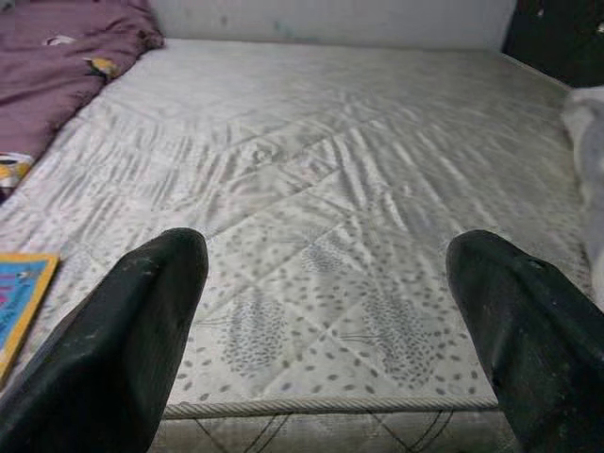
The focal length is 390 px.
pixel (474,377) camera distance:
0.35 metres
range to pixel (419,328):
0.39 metres
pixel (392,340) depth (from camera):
0.38 metres
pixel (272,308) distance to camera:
0.40 metres
